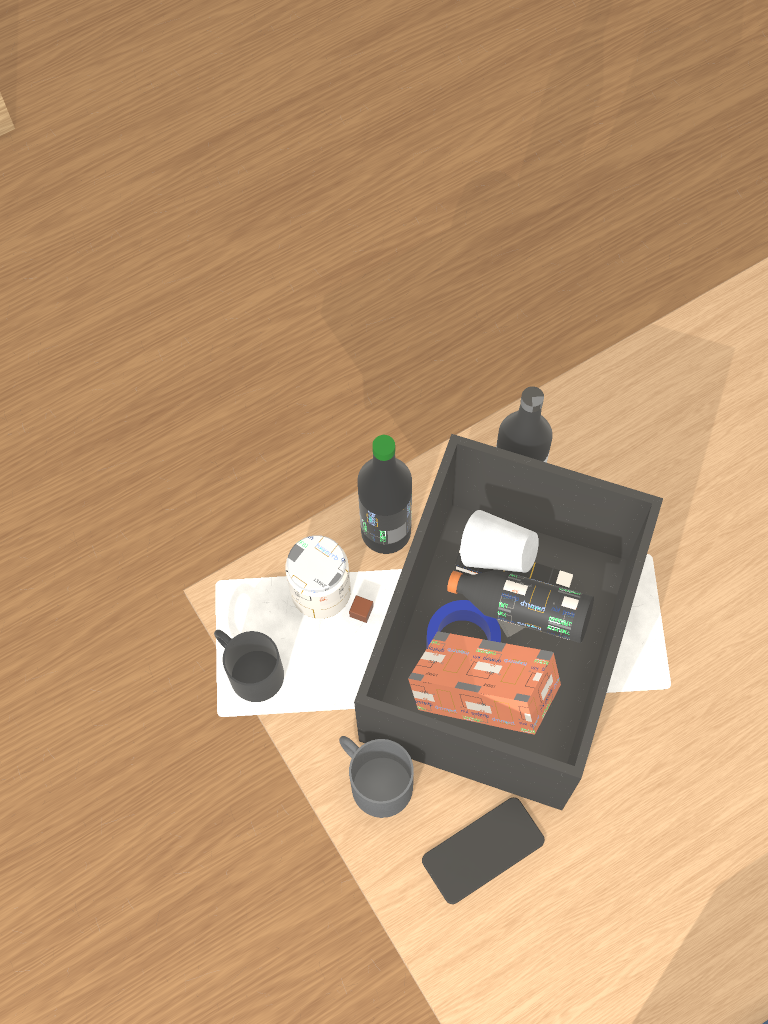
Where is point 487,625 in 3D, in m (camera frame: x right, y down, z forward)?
(0.148, 0.163, 1.951)

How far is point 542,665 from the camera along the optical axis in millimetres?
1788

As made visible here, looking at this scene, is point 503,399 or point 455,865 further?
point 503,399

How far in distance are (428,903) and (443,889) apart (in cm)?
2.8

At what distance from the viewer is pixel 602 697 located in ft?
5.68

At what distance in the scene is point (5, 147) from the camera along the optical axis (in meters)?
3.22

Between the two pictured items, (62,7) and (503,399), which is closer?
(503,399)

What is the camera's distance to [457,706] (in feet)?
5.96

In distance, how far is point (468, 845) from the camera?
1.87 meters

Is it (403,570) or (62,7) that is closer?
(403,570)

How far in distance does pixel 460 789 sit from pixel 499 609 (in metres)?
0.27

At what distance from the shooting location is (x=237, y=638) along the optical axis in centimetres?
190.7

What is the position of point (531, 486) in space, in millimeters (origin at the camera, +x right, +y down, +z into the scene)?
(207, -36, 1913)

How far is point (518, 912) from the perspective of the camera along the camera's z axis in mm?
1843

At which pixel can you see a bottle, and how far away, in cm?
(526, 602), 184.2 cm

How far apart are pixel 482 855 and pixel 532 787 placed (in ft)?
0.41

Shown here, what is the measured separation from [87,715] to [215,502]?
51.2 centimetres

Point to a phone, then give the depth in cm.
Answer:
[483,850], 186.7 cm

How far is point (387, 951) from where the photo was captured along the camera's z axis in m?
2.52
